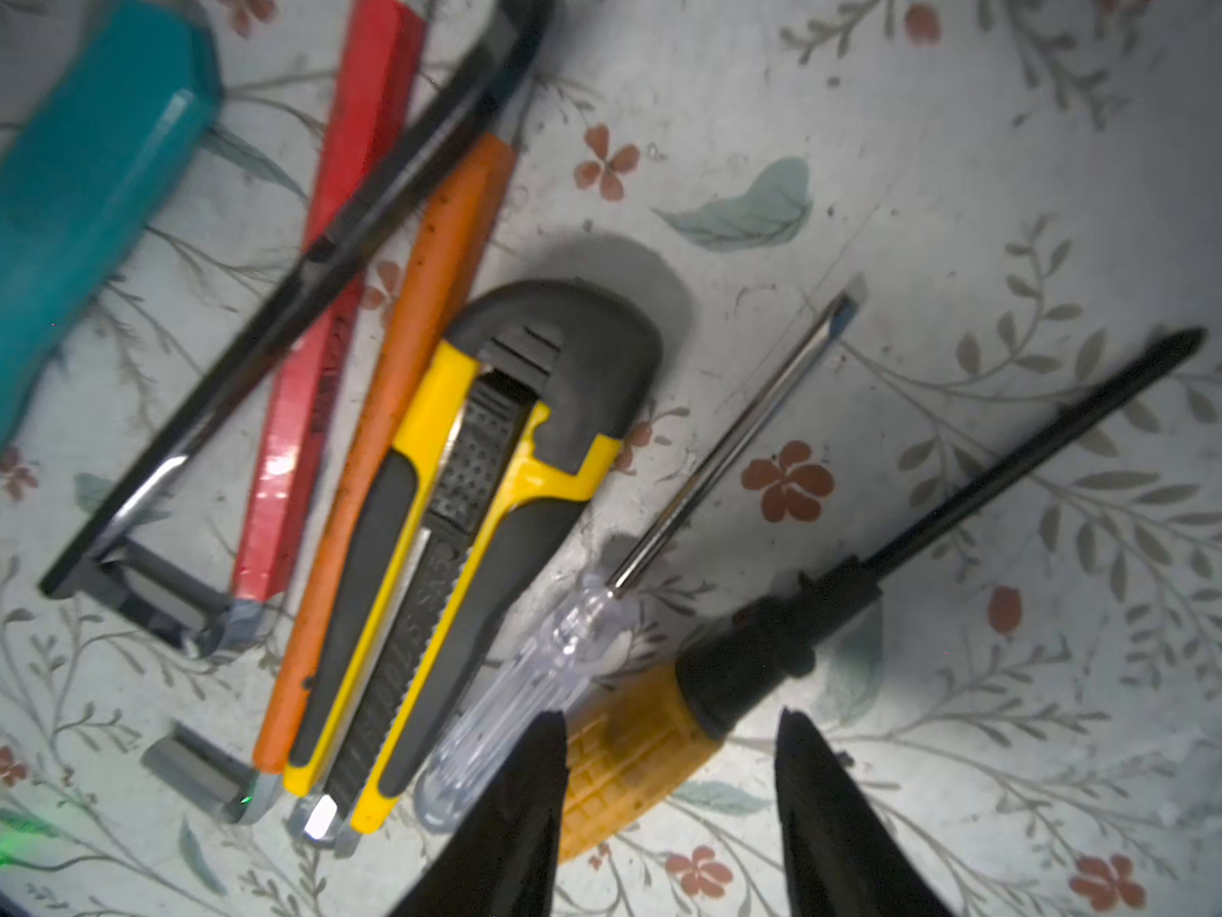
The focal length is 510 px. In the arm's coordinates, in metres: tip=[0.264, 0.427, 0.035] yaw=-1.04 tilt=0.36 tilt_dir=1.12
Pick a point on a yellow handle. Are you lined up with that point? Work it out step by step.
Yellow handle: at (641, 763)
Going straight down, the gripper lands at: (674, 716)
Gap right in the picture ≈ -0.006 m
Gap up in the picture ≈ -0.010 m
Picture right, in the arm's axes = (cos(yaw), sin(yaw)) = (cos(-1.04), sin(-1.04)) = (0.506, -0.862)
Picture up, in the arm's axes = (-sin(yaw), cos(yaw)) = (0.862, 0.506)
Move = gap right · picture right + gap up · picture up = -0.006 · (0.506, -0.862) + (-0.010) · (0.862, 0.506) = (-0.012, 0.000) m
New position = tip + move = (0.264, 0.427) + (-0.012, 0.000) = (0.252, 0.427) m
Length of the move = √((-0.012)² + 0.000²) = 0.012 m
Lined up (within 0.02 m)? 0.012 < 0.02, so yes
